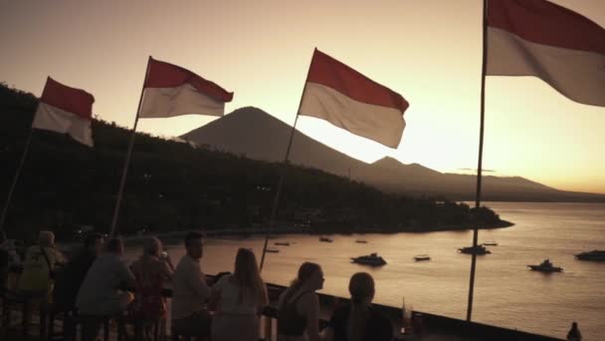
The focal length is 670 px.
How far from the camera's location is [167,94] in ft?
29.0

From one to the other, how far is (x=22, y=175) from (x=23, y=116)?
16085 millimetres

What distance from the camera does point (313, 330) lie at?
10.9ft

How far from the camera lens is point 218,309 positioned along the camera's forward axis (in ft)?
12.2

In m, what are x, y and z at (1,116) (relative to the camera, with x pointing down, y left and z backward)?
(-6.07, 33.69, -75.38)

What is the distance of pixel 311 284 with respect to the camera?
3361 millimetres

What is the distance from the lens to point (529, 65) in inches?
211

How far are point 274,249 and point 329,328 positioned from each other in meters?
76.1

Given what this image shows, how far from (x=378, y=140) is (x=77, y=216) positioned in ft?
202

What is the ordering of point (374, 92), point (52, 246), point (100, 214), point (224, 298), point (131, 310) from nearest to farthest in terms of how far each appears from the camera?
point (224, 298)
point (131, 310)
point (52, 246)
point (374, 92)
point (100, 214)

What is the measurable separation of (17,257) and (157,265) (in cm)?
290

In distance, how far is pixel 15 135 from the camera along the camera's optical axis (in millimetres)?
69312

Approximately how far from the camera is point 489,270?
68.7 m

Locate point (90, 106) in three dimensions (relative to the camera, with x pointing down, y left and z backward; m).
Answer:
(-0.95, 3.15, -9.98)

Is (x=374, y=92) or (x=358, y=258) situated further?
(x=358, y=258)

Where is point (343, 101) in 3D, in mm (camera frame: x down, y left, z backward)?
(-794, -474, -7730)

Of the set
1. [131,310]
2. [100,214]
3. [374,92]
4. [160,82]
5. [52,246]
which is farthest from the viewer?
[100,214]

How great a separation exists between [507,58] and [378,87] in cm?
213

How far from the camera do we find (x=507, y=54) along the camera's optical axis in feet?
17.7

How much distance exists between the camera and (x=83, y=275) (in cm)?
483

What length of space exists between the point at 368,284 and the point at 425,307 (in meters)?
43.9

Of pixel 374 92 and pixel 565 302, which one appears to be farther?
pixel 565 302

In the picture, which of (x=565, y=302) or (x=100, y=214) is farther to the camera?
(x=100, y=214)
